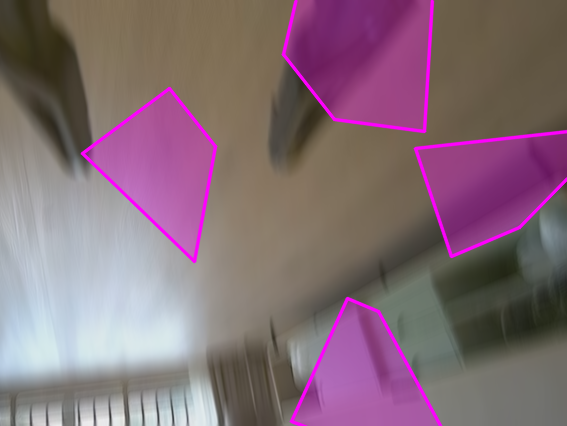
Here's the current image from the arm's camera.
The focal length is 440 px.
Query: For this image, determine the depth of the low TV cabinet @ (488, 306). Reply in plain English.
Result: Approximately 152 cm.
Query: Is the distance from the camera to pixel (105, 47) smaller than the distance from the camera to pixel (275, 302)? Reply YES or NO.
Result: YES
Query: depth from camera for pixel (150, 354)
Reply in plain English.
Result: Roughly 271 cm from the viewpoint.
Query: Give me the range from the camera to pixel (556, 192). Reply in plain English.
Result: 130 cm, roughly.
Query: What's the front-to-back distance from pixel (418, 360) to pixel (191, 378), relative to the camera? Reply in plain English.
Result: About 163 cm.
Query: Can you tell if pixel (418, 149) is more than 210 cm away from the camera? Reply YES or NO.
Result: NO
